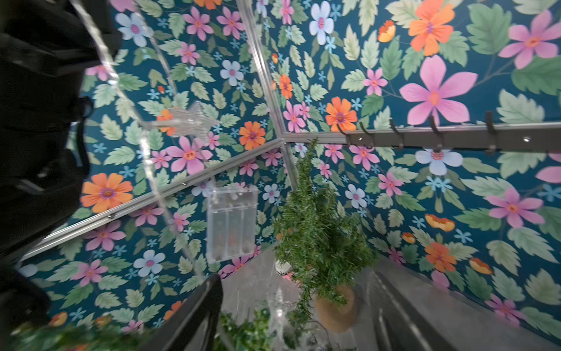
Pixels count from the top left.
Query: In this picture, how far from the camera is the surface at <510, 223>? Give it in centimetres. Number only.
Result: 38.1
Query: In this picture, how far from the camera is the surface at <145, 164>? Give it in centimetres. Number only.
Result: 65.3
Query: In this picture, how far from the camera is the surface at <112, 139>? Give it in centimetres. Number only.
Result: 59.8
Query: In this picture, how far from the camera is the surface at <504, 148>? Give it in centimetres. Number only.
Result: 31.2
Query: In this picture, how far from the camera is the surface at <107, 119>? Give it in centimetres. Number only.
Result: 58.7
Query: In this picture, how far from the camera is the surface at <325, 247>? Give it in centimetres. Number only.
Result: 38.2
